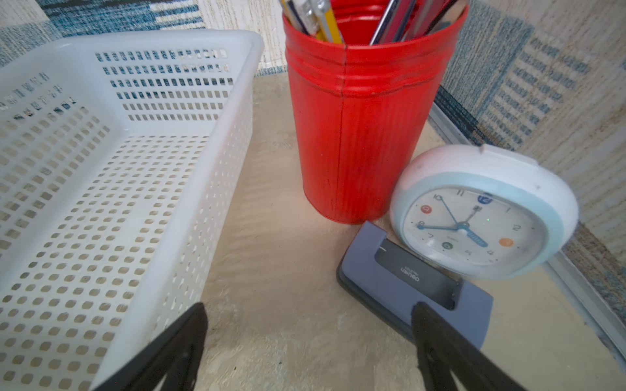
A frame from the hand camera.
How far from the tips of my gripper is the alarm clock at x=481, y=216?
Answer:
Approx. 138 millimetres.
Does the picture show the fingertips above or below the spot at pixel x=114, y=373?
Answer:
Above.
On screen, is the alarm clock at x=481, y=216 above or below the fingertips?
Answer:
Above.
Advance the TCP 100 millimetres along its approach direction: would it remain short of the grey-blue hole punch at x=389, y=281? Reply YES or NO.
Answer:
NO.
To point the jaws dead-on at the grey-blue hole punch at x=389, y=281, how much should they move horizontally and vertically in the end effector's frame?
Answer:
Right: 58 millimetres, down: 39 millimetres.
